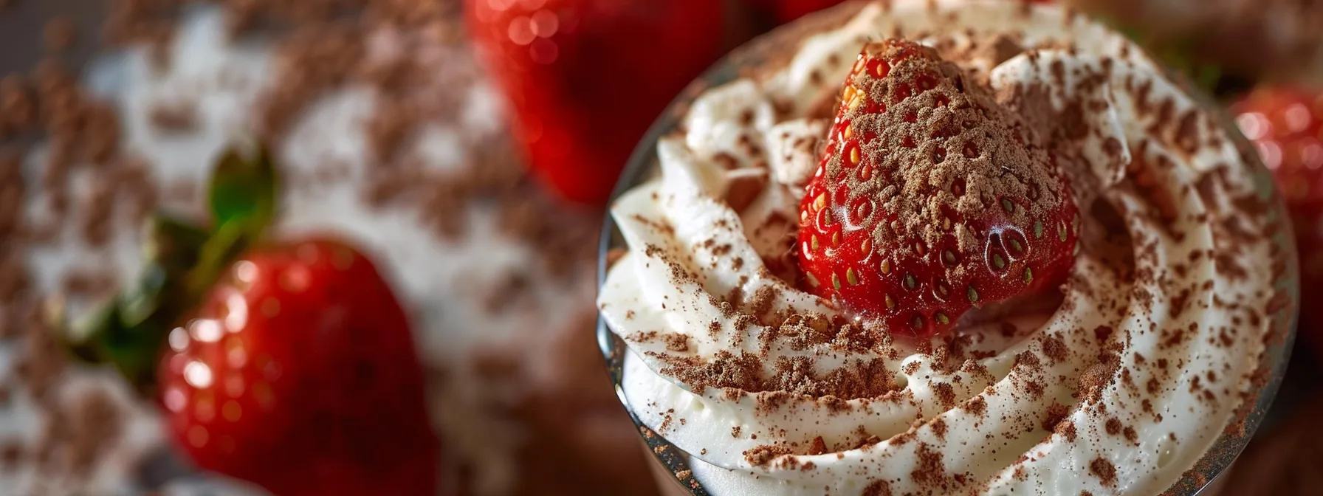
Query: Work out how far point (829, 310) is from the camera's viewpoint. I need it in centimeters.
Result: 16.6 centimeters.
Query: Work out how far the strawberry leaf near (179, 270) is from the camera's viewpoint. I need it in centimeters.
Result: 22.4 centimeters.
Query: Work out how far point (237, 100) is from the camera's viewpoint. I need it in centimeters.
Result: 27.7 centimeters.
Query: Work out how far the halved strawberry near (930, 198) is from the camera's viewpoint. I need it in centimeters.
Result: 16.0 centimeters.
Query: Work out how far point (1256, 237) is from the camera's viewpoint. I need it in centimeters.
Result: 17.2 centimeters.
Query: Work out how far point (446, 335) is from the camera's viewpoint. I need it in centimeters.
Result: 25.7 centimeters.
